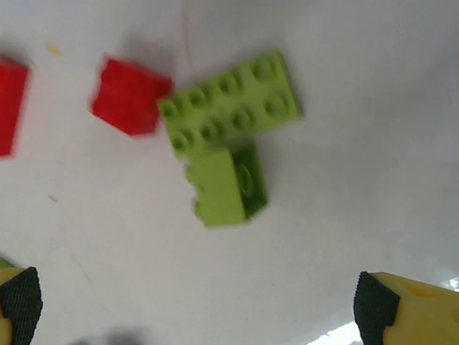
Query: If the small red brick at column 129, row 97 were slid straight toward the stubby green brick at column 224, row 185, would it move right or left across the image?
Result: right
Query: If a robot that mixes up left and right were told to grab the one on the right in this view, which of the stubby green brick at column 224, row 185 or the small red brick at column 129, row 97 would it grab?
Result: the small red brick
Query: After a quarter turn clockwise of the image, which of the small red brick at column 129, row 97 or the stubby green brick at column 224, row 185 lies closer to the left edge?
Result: the stubby green brick
